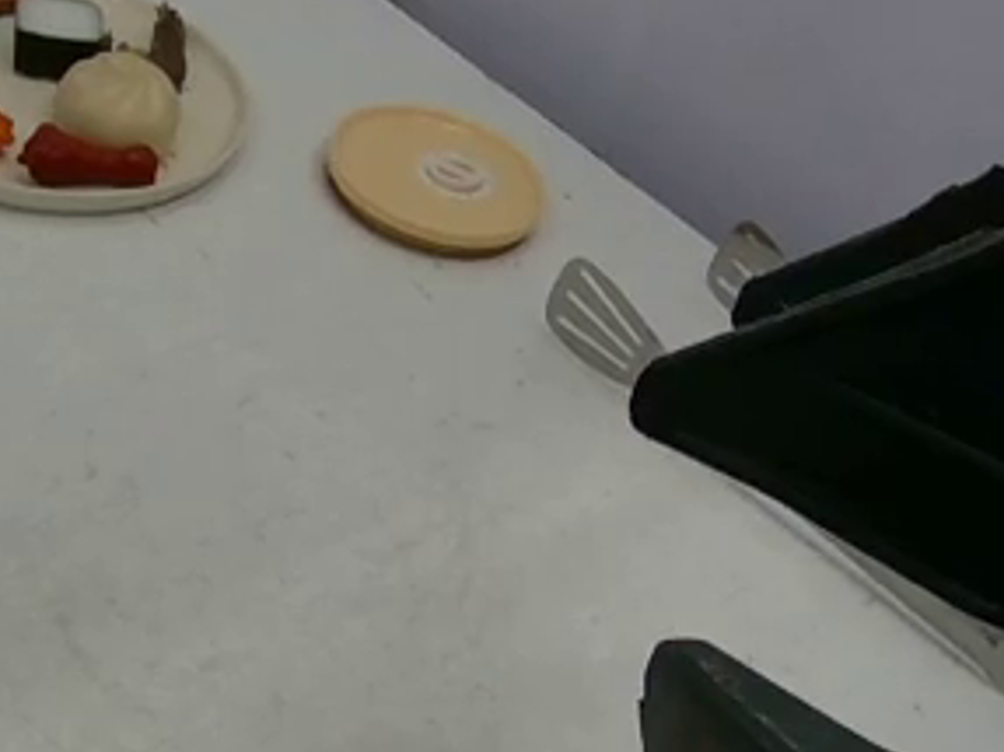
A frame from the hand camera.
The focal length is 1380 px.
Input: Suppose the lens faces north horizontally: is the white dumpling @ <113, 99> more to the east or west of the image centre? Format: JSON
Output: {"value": "west"}
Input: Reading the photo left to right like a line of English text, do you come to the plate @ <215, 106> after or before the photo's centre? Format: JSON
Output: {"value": "before"}
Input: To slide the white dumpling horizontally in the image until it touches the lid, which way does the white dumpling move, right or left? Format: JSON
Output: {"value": "right"}
